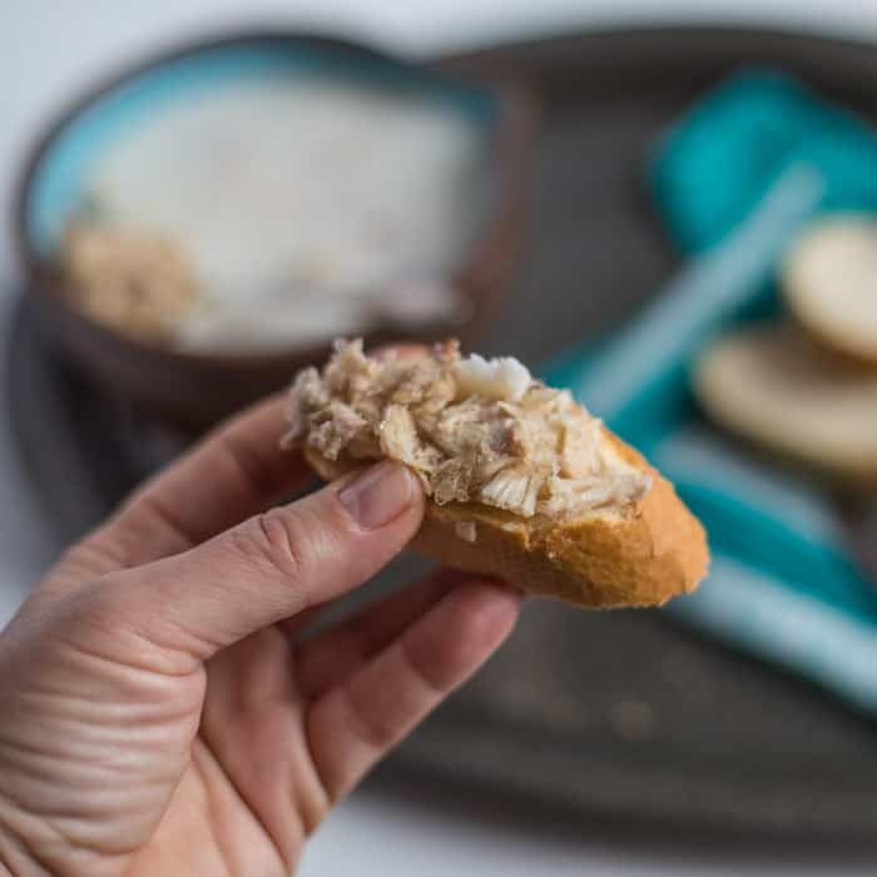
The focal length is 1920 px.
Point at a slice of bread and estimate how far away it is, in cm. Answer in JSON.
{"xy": [530, 531], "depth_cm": 32.2}
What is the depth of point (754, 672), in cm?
44.6
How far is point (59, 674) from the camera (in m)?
0.309
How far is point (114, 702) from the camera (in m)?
0.314
